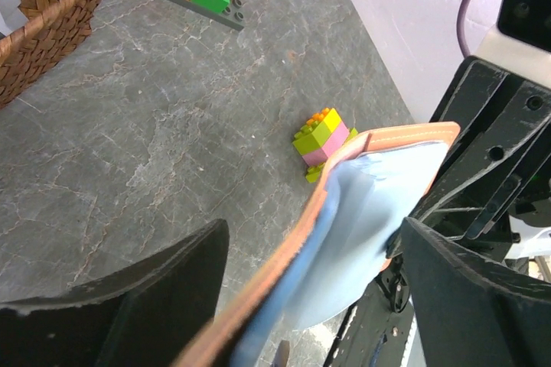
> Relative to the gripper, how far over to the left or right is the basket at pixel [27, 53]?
Left: 13.8 centimeters
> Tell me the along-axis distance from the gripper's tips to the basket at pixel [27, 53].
7.0 centimeters
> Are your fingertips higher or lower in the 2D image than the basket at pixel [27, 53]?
Lower
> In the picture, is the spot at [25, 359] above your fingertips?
No
